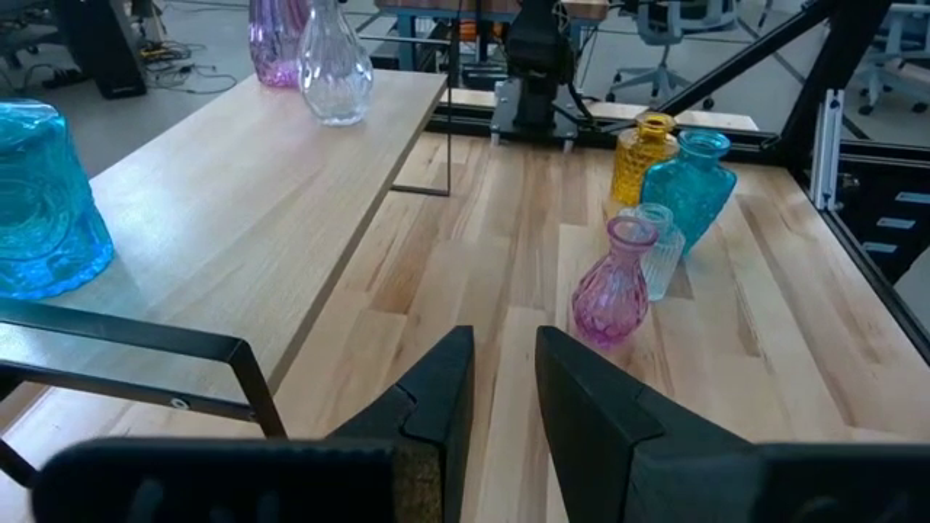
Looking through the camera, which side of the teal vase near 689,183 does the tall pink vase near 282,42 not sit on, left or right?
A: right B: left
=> A
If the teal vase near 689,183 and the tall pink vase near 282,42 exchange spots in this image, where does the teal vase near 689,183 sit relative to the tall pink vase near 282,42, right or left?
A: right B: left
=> B
